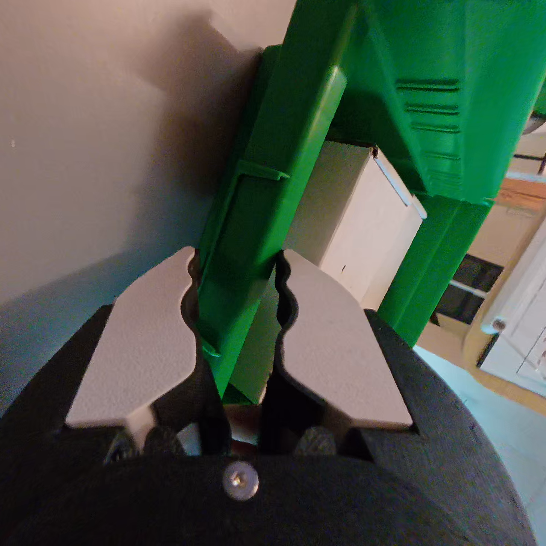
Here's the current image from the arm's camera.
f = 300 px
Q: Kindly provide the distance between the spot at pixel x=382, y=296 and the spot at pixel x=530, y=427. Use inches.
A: 187.4 inches
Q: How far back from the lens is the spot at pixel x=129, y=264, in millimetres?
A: 129 millimetres
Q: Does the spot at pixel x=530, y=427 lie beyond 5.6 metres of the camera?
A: No
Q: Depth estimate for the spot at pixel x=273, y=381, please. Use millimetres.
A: 78 millimetres
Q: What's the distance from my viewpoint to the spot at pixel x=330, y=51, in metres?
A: 0.104 metres
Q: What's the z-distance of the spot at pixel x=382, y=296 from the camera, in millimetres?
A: 313 millimetres
